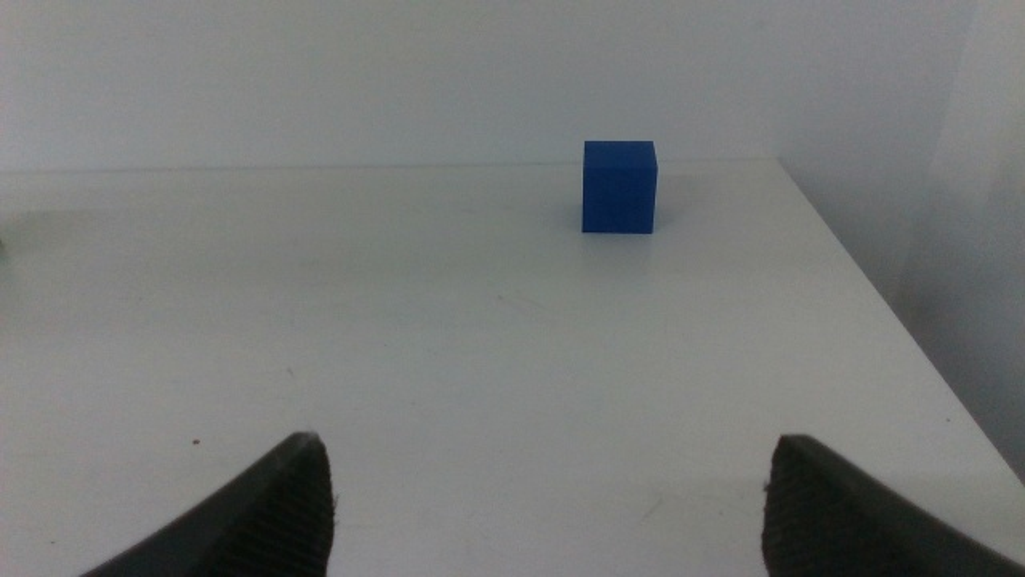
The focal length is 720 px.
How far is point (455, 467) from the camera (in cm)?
32.4
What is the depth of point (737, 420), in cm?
34.4
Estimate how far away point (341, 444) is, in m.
0.339
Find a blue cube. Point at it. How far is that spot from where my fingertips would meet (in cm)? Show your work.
Where the fingertips would meet: pixel (546, 487), depth ≈ 11.9 cm
Blue cube: pixel (620, 186), depth ≈ 49.6 cm
Ahead = object depth − fingertip depth = 49.6 − 11.9 = 37.7 cm
Right of the fingertips ≈ 7.4 cm
Down from the fingertips ≈ -10.4 cm
Total distance = √(ahead² + right² + down²) = √(37.7² + 7.4² + (-10.4)²) = 39.8 cm
